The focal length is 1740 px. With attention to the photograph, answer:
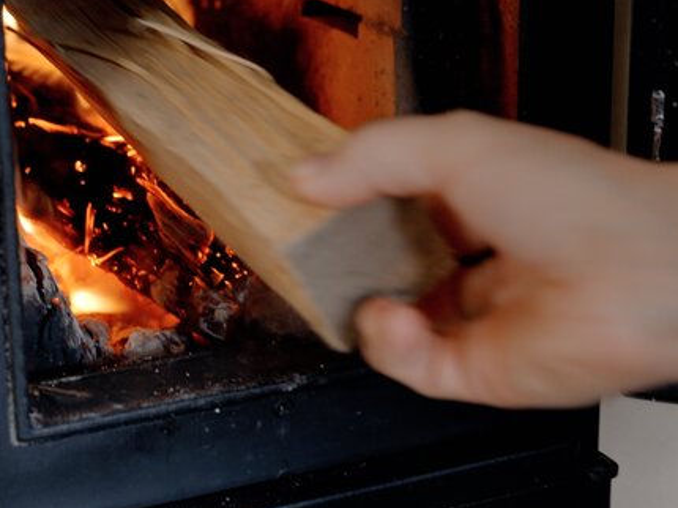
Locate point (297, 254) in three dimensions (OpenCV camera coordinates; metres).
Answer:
(-0.02, 0.00, 0.98)

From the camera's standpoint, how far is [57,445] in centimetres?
105

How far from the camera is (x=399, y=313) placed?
0.92 m

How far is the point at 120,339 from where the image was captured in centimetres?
119

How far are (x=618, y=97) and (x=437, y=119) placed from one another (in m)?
0.44

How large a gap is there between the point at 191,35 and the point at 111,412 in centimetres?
26

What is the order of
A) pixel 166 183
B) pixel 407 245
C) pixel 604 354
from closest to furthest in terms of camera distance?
pixel 604 354
pixel 407 245
pixel 166 183

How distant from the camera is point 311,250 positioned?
977 millimetres

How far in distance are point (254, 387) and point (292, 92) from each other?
0.31m

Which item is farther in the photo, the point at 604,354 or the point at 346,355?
the point at 346,355

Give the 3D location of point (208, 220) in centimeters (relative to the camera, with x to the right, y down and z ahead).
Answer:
(-8, -2, 108)

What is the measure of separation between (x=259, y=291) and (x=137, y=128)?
162 mm

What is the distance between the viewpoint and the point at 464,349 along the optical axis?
85 cm

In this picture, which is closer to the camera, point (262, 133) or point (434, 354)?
point (434, 354)

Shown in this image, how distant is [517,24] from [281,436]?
313 millimetres

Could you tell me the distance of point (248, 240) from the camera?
1019 mm

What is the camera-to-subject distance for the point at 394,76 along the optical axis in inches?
48.6

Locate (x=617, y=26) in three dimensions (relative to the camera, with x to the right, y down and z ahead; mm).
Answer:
(205, -168, 1284)

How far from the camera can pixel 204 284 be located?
123cm

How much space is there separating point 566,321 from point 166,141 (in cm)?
38

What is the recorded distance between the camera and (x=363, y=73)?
1261 mm

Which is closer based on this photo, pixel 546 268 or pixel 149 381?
pixel 546 268

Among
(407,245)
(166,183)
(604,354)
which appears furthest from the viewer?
(166,183)
